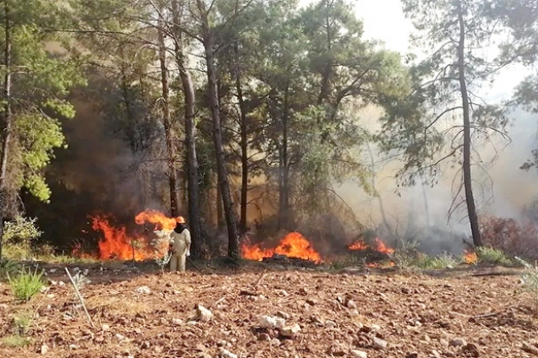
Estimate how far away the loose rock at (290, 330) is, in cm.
385.8
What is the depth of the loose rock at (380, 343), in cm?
374.9
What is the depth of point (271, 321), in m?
4.066
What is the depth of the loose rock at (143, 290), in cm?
580.3
